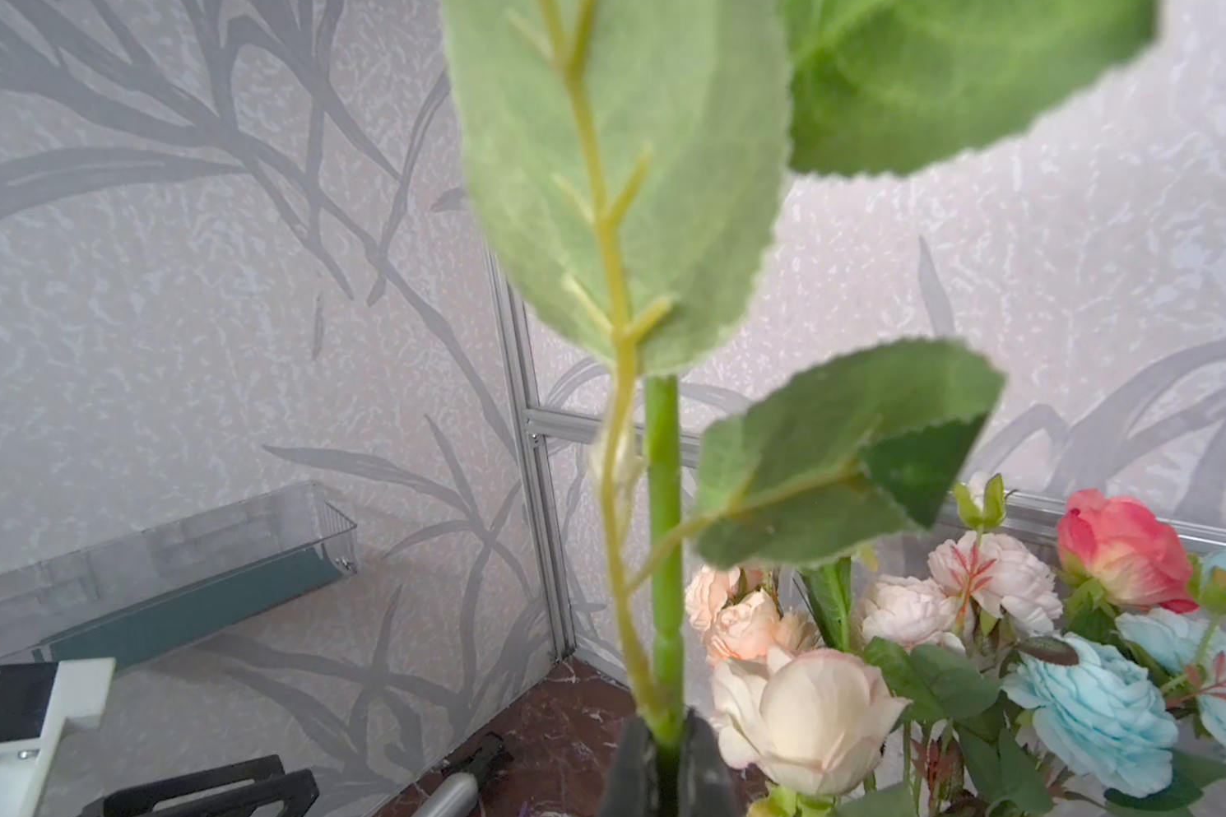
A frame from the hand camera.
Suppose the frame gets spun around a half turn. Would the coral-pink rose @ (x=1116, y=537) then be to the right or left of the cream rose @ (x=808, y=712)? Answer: left
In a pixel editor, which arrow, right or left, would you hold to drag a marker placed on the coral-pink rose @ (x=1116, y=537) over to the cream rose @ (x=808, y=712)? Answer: left
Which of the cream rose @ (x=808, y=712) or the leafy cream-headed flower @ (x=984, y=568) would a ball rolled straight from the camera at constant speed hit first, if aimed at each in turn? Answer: the cream rose
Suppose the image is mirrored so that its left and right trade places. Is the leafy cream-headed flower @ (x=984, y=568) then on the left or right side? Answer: left
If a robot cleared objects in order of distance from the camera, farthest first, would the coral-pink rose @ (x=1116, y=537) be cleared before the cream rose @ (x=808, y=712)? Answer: yes
